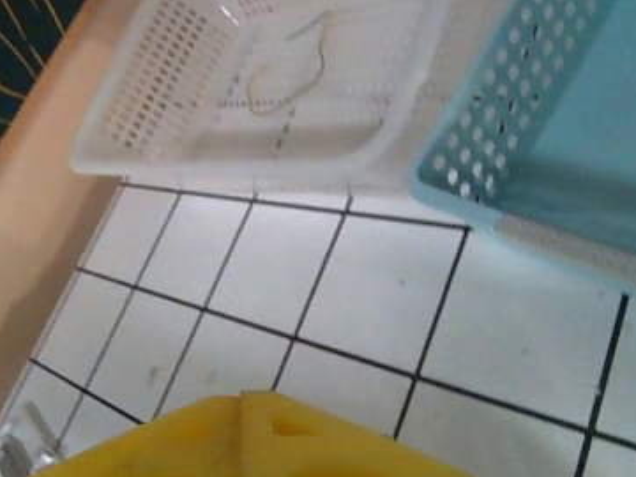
<question>Is the surface at (154, 249) more distant from the camera than 100 cm? True or false?</question>
<answer>False</answer>
<question>Is the surface at (518, 387) in front of the surface at (211, 89), as seen from the camera? True or false?</question>
<answer>True</answer>
<question>Estimate depth: the surface at (20, 172).</question>
<answer>Approx. 72 cm</answer>
